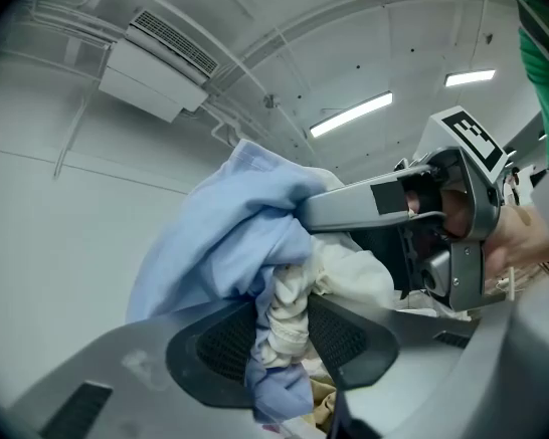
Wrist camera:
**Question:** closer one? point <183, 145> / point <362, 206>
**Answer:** Should be point <362, 206>.

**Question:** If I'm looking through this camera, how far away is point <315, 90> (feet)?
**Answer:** It's 6.4ft away.

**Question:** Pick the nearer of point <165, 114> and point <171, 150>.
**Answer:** Should be point <165, 114>.

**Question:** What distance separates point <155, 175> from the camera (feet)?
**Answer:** Roughly 4.0ft.

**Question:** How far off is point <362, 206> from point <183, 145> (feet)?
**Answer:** Roughly 6.9ft in a straight line.

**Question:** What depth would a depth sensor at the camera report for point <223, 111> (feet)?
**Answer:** It's about 4.9ft away.

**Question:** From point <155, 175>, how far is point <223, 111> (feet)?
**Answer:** About 3.4ft apart.

